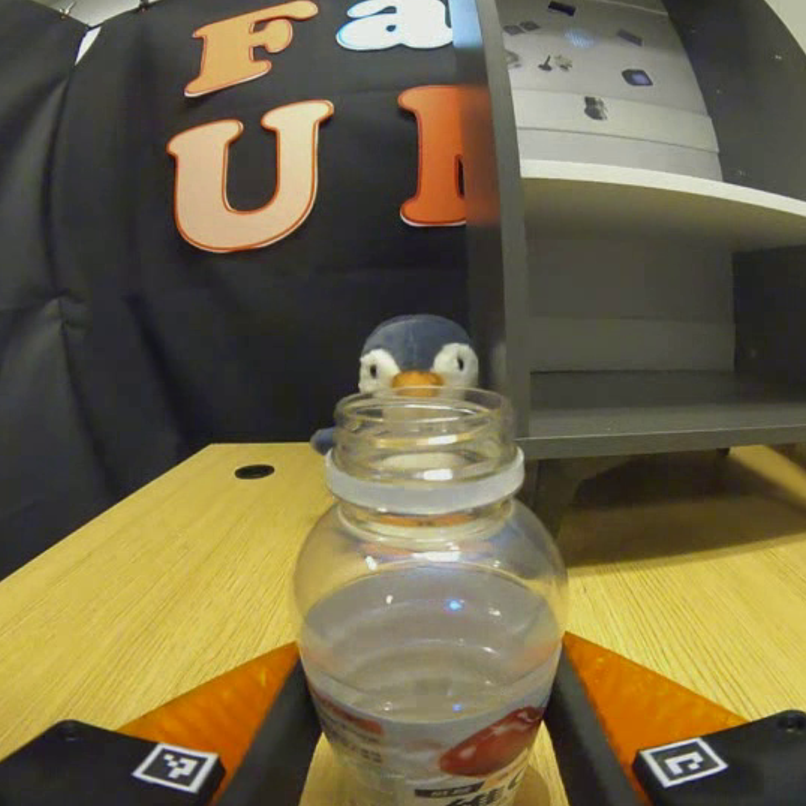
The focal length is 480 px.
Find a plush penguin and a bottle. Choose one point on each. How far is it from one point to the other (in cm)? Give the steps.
Plush penguin: at (418, 354), depth ≈ 35.9 cm
Bottle: at (432, 579), depth ≈ 9.5 cm
Gap in the image plane ≈ 9.8 cm
Depth gap = 35.9 − 9.5 = 26.4 cm
Total distance = √(gap in the image plane² + depth gap²) = √(9.8² + 26.4²) = 28.2 cm
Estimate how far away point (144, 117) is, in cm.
63.7
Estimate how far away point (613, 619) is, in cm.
29.8
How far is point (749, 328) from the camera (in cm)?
50.0
